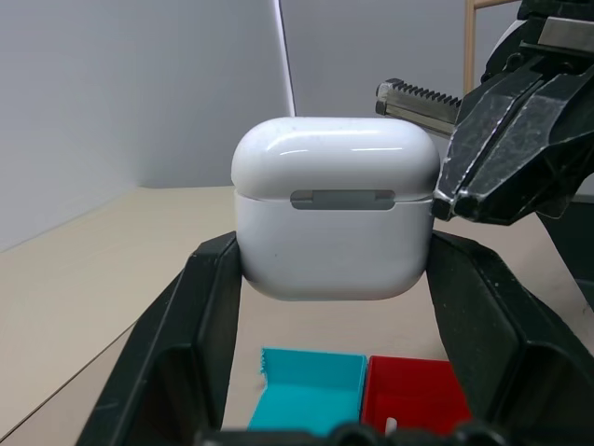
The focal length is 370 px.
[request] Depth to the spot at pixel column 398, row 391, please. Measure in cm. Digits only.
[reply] 22.9
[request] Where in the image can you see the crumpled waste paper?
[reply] not in view
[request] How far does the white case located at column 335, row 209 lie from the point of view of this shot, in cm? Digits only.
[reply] 8.3
